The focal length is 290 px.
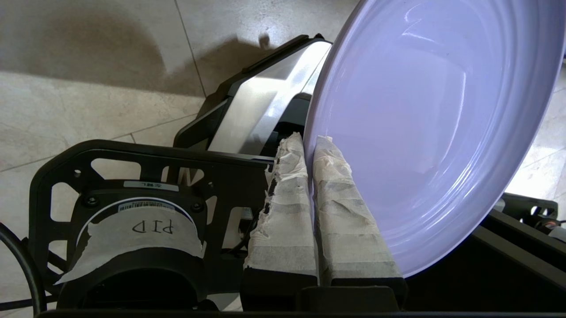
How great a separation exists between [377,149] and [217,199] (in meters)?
0.149

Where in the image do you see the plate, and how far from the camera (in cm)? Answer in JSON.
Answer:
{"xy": [433, 123], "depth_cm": 18.6}

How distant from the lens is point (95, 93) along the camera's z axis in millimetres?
589

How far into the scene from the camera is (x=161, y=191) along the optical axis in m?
0.219

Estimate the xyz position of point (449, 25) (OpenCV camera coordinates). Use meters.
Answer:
(0.093, -0.077, 0.159)

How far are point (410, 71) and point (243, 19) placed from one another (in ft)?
1.871

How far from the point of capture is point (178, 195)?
0.730 ft

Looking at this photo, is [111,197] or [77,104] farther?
[77,104]

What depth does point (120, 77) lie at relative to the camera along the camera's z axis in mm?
594

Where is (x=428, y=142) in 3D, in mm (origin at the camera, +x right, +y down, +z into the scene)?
(97, -14, 191)

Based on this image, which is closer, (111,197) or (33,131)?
(111,197)

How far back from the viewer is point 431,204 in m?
0.206

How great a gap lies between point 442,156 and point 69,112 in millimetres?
678

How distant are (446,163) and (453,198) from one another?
2.8 centimetres

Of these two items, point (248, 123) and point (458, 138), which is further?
point (248, 123)

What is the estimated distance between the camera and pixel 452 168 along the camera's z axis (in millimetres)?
205

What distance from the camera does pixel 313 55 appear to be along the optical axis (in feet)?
1.553

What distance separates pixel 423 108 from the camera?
17.9 cm
